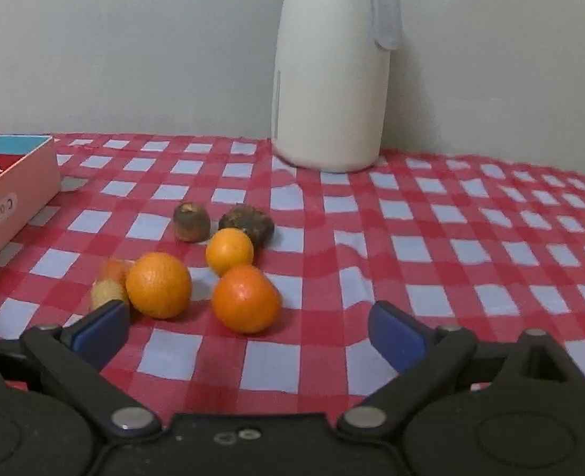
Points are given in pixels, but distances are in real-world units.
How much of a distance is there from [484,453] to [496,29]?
0.58m

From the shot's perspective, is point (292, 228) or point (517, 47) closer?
point (292, 228)

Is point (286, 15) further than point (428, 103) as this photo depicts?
No

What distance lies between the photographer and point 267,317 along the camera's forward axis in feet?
0.69

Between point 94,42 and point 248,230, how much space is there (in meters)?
0.42

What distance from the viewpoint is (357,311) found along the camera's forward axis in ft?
0.77

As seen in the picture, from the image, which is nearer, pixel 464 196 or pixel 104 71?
pixel 464 196

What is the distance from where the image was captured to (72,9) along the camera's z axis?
1.439 ft

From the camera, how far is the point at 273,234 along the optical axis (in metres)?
0.31

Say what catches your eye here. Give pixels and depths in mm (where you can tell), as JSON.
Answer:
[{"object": "small yellowish fruit", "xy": [108, 292]}, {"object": "checked cloth", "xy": [472, 254], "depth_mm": 307}]

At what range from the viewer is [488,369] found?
0.275 feet

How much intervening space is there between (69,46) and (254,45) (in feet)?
0.93

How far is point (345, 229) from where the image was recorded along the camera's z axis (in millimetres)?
325

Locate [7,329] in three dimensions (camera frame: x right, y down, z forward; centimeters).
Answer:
(-17.3, 6.0, 19.3)

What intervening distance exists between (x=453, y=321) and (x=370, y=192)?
0.18 metres

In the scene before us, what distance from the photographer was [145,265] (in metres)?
0.21

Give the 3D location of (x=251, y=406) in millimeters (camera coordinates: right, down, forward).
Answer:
(-18, 83, 181)

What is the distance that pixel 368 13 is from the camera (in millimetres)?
334
